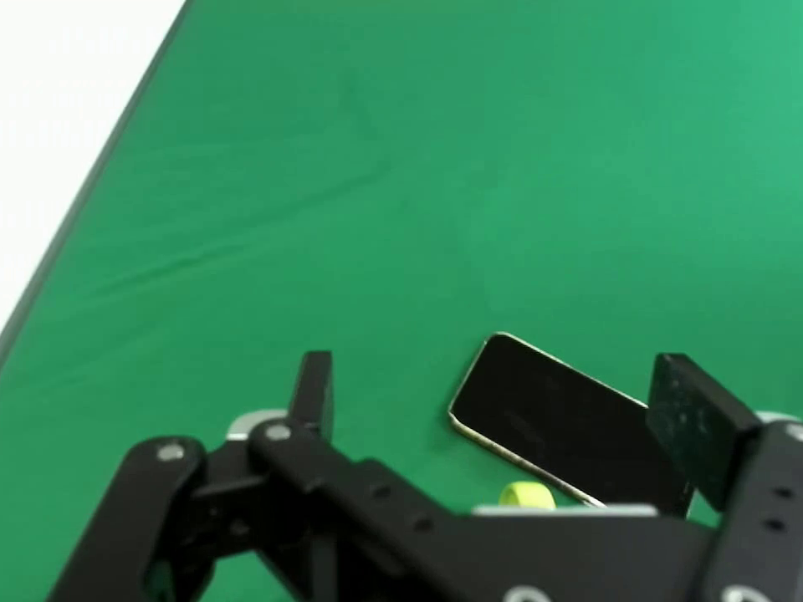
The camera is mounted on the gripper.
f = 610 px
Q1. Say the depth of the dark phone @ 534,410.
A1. 38.2 centimeters

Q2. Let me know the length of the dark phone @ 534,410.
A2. 14.7 centimeters

